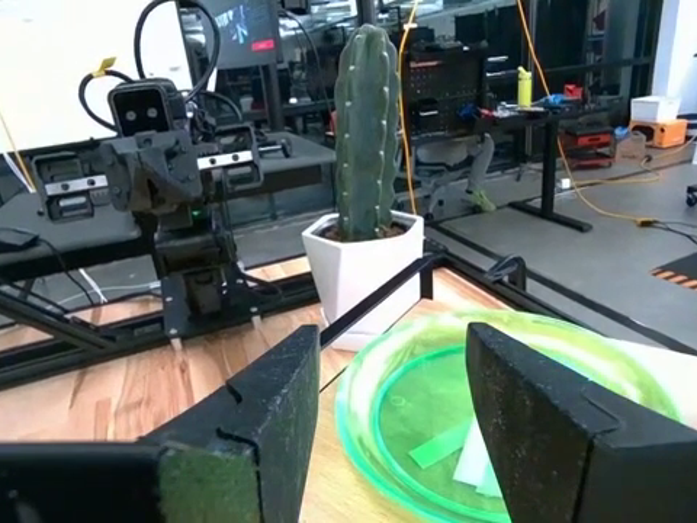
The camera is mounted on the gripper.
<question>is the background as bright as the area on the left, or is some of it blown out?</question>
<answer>the white panel at the upper left is very bright and looks washed out, while much of the background is darker.</answer>
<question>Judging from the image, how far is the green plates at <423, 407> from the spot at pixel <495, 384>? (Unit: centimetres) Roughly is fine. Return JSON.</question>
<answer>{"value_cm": 17}</answer>
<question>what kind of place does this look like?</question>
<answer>it looks like a robotics lab or workshop with desks, cables and equipment around.</answer>
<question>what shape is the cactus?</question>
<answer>tall, ribbed column</answer>
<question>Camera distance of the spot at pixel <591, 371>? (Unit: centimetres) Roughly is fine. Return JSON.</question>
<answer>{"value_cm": 25}</answer>
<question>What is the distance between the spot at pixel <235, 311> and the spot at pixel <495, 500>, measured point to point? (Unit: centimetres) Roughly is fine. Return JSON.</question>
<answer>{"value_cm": 51}</answer>
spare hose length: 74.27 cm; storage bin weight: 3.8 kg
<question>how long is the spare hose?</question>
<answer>74.27 cm</answer>
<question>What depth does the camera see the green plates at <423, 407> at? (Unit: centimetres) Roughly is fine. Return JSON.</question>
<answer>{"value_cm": 25}</answer>
